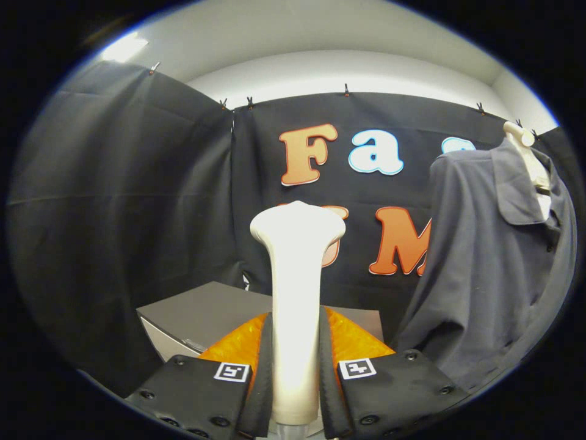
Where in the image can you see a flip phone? Can't see any flip phone
Locate a white plastic garment steamer with one point. <295, 305>
At which pixel can you see the grey box, and how far away, in millimeters? <199, 318>, 366 millimeters
